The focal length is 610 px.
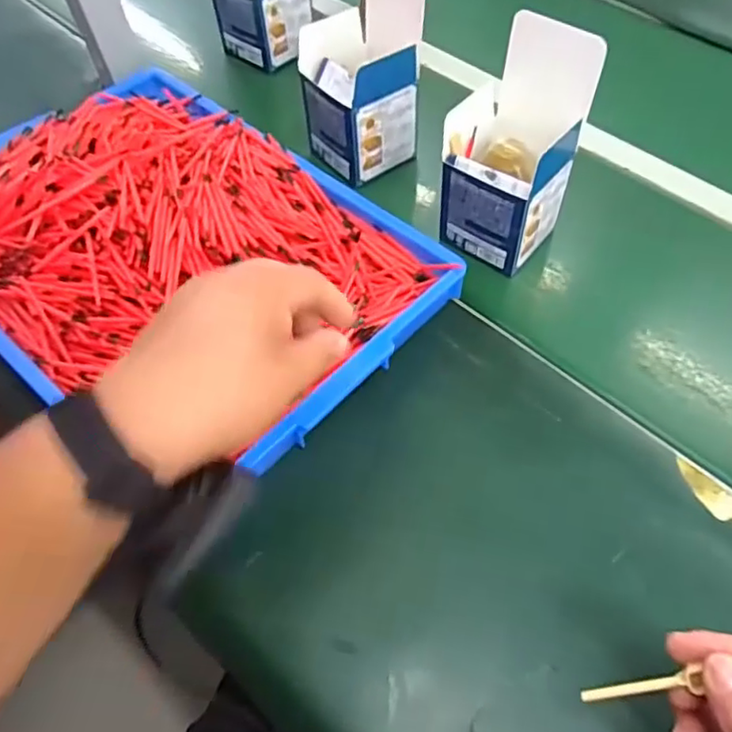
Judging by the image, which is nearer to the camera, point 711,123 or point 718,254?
point 711,123

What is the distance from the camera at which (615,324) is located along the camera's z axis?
122.6cm

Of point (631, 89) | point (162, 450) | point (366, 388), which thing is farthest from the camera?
point (631, 89)

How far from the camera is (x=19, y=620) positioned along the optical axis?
29.5 centimetres

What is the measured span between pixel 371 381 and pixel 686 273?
877 mm

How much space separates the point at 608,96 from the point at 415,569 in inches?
29.76

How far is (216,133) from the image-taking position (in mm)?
556

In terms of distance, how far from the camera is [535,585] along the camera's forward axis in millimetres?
398

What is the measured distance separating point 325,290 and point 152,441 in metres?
0.125

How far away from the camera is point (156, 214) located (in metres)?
0.506

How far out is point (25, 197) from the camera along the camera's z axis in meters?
0.513

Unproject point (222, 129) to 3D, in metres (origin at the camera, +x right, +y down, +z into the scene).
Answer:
(-0.128, -0.216, 0.559)

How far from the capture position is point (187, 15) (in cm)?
133.1

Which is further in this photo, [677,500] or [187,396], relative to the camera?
[677,500]

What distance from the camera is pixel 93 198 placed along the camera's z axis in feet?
1.675

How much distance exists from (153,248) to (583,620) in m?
0.409

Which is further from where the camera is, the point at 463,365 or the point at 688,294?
the point at 688,294

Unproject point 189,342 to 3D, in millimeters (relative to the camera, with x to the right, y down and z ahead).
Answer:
(-81, -12, 296)

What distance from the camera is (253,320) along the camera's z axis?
0.982ft

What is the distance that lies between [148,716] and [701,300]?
1072 millimetres

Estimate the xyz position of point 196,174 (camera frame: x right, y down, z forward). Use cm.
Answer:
(-14.2, -16.5, 52.9)

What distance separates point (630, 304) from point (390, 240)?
0.858 m

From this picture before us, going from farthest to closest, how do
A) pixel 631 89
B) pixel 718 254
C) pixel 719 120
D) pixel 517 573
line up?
pixel 718 254 > pixel 631 89 > pixel 719 120 > pixel 517 573
